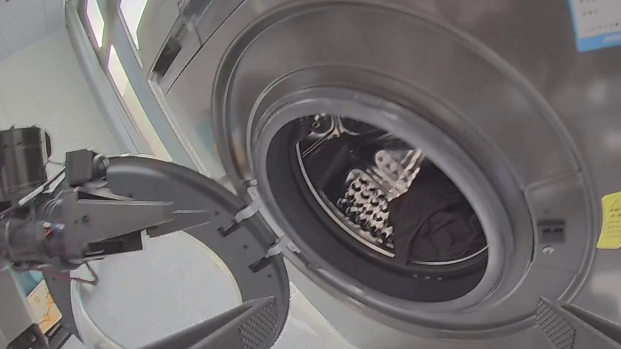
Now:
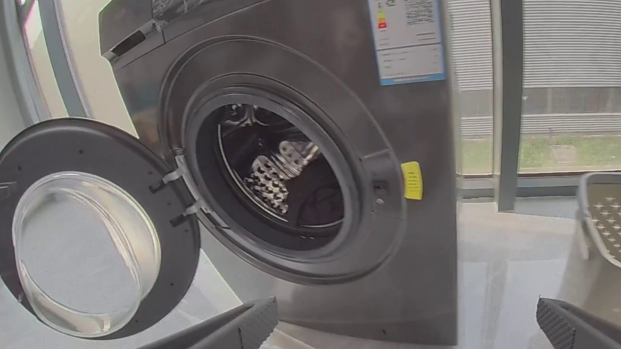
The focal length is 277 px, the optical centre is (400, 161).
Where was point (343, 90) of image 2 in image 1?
[498, 68]
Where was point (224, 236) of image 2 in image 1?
[318, 277]
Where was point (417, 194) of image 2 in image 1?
[617, 241]
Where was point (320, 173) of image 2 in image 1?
[433, 192]
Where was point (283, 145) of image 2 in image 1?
[379, 155]
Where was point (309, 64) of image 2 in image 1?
[427, 26]
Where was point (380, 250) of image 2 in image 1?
[534, 308]
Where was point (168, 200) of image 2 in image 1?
[244, 243]
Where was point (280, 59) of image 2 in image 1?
[369, 30]
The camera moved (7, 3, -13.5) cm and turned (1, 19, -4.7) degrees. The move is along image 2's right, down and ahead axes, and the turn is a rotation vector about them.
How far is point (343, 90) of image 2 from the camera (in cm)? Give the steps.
In image 1: (498, 68)
Lens distortion: too large to triangulate
Depth by eye ≈ 29.4 cm
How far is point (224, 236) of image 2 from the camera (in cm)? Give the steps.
In image 1: (318, 277)
Lens distortion: too large to triangulate
Depth by eye ≈ 50.7 cm
